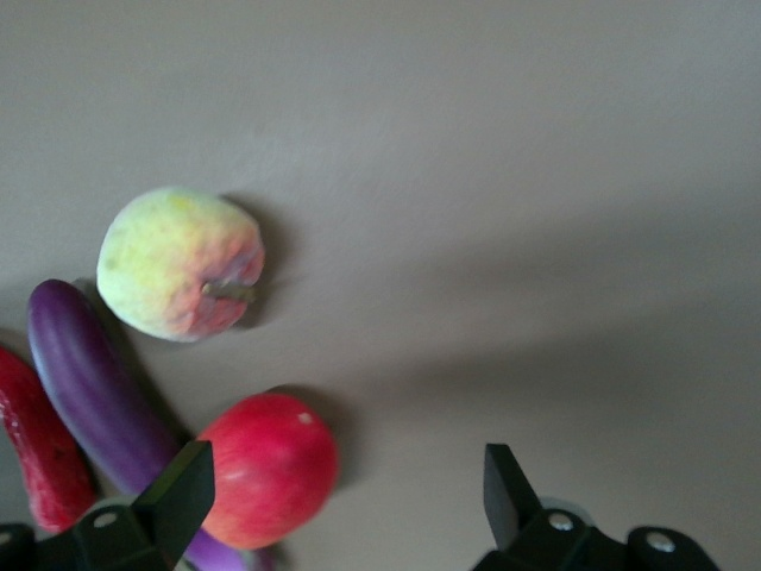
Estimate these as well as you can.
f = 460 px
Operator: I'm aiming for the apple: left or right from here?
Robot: left
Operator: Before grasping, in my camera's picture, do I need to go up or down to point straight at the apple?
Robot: down
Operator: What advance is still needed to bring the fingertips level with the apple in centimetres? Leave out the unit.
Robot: 5.5
